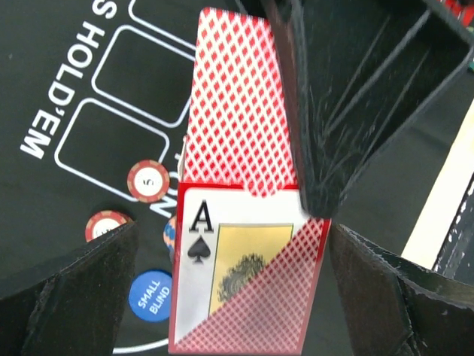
gripper too close to the red chip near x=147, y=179. which way should it move sideways, left or right?
Answer:
Right.
Moving the red-backed card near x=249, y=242 horizontally to reach the red chip: right or left?
Answer:
Left.
If the robot picked up the red-backed card and carried it to the red chip, would that object end up farther from the camera or closer to it than where it started?
Answer:
Farther.
Which way in the image, up or down, should the robot move the red-backed card to put it at the red chip?
Answer:
Up.
